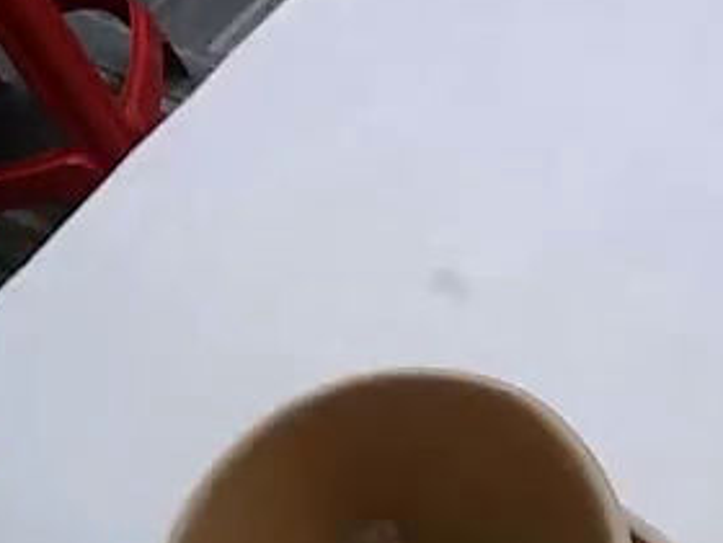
### Where along the depth axis is point (78, 120), counting from the camera?
a. 1.33 m b. 0.70 m
a

### How far from point (158, 135) is point (200, 11)?
a. 1.16 m b. 0.74 m
a

### Where along the depth axis is point (68, 42), counting from the camera?
a. 1.29 m b. 0.84 m
a

### I'd like the distance from the camera to point (158, 135).
a. 0.52 m b. 0.78 m c. 0.34 m
a

